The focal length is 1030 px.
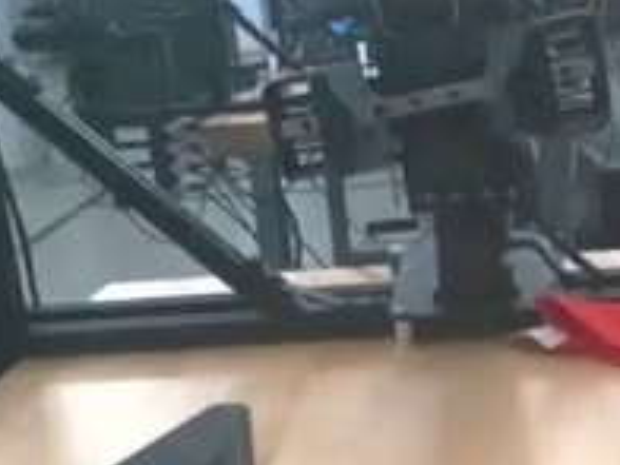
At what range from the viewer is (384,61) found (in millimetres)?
565

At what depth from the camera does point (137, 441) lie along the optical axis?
62.7 cm

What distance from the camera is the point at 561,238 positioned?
0.779 m

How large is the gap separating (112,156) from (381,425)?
296 millimetres

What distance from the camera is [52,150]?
0.801m

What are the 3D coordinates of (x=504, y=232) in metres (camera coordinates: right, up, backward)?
(0.141, 0.000, -0.733)

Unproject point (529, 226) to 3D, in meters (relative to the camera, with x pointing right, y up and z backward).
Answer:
(0.164, 0.005, -0.754)

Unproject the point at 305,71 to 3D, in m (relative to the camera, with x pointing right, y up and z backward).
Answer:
(-0.001, 0.086, -0.565)

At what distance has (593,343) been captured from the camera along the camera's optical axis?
66.3 cm

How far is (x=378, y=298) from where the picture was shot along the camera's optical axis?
0.768 m

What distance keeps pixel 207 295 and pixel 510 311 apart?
242 millimetres

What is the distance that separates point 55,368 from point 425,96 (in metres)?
0.373

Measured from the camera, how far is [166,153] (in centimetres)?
222.6

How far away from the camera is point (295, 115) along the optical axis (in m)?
0.572

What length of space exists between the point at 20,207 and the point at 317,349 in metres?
0.261

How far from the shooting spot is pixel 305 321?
30.10 inches
